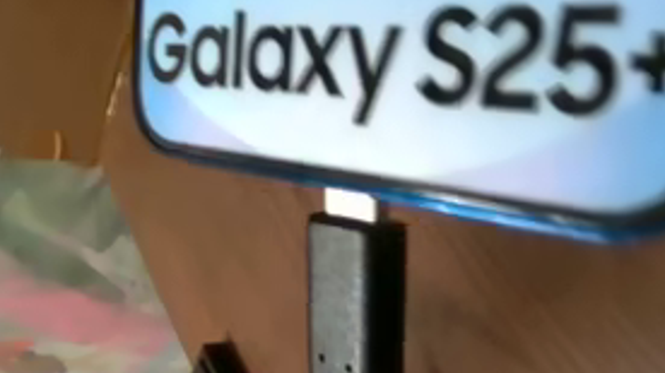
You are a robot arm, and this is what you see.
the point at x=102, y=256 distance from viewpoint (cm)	98
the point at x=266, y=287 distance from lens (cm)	56
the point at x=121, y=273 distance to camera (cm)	101
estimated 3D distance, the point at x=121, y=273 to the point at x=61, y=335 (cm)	12
